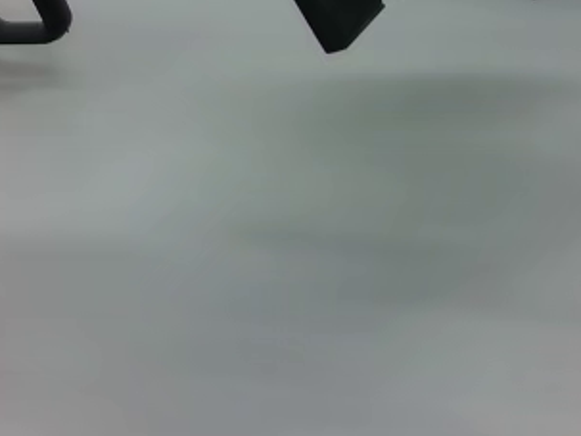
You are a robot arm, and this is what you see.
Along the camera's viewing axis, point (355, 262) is 14 in out.
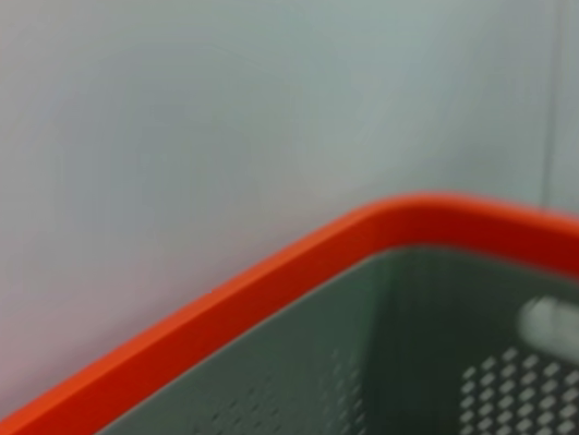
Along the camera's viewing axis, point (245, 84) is 11 in out.
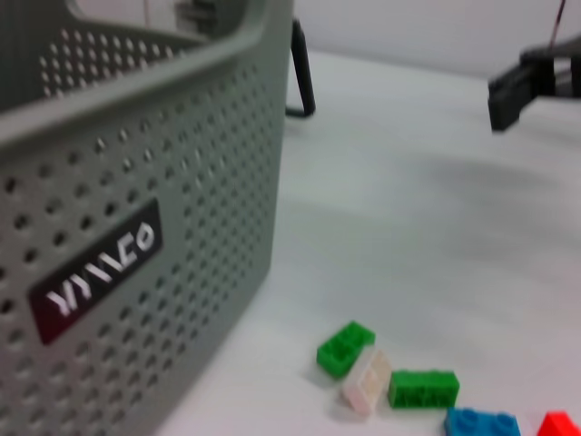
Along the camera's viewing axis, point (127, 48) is 14 in out.
